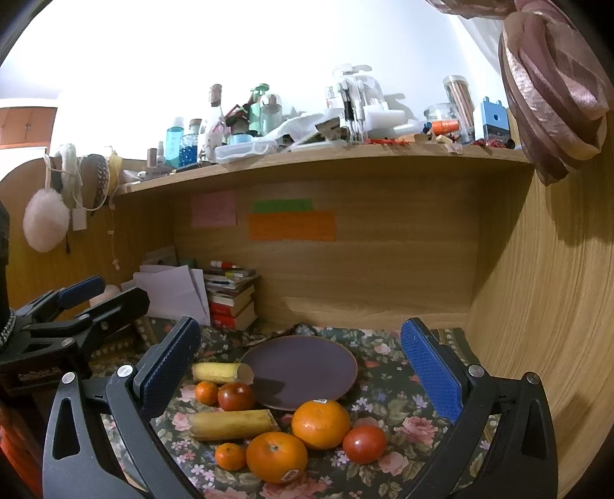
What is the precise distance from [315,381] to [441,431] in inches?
8.25

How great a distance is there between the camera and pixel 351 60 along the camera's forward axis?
1.330 feet

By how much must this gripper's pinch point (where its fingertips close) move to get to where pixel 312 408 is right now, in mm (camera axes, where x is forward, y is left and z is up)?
(97, -13, -136)

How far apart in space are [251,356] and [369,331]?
0.825 feet

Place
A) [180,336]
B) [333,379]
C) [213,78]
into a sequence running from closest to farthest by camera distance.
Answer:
[180,336] → [333,379] → [213,78]

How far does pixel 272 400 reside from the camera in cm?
29.0

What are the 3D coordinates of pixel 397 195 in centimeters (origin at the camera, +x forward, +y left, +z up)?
(43.6, -19.4, 11.8)

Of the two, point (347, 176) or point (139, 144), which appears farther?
point (139, 144)

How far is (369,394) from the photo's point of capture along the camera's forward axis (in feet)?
0.985

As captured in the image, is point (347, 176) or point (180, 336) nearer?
point (180, 336)

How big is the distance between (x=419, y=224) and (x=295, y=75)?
44.9 cm

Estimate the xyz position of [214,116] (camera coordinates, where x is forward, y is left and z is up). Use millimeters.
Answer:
(343, 150, 241)

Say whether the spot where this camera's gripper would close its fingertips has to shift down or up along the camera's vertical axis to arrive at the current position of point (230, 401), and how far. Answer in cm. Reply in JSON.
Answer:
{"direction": "down", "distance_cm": 14.6}

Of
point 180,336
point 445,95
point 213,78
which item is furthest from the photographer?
point 213,78

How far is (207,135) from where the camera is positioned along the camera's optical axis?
0.333 meters

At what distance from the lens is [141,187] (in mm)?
366

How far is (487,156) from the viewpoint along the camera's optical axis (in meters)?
0.195

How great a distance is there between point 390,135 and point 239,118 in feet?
1.087

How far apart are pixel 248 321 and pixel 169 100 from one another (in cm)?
73.3

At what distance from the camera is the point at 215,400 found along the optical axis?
27.6cm

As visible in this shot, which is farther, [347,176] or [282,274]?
[282,274]

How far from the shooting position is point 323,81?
0.437 metres

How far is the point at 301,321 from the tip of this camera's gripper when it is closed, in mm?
442

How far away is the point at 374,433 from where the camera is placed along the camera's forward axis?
0.614ft

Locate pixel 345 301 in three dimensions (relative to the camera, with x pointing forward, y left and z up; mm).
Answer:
(513, -100, -103)

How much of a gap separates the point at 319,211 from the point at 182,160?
11.66 inches

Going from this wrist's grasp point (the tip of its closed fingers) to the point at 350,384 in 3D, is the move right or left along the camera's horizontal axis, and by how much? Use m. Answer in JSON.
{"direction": "right", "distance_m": 0.073}
